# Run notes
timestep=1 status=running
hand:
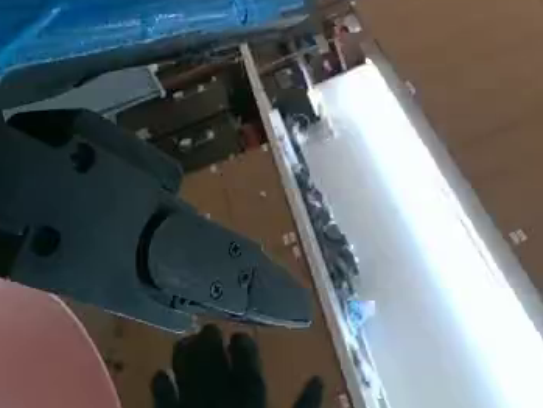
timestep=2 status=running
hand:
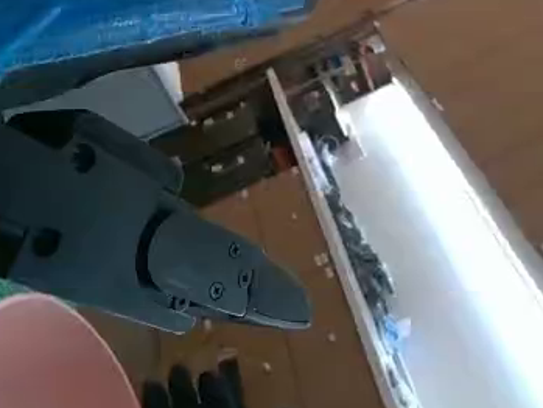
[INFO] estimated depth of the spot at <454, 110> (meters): 2.67
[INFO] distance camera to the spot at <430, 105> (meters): 2.78
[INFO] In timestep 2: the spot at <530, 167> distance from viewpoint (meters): 2.33
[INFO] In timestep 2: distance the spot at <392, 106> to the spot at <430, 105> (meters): 0.52
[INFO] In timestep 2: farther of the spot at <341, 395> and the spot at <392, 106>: spot at <392, 106>
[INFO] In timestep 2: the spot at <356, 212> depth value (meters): 2.95
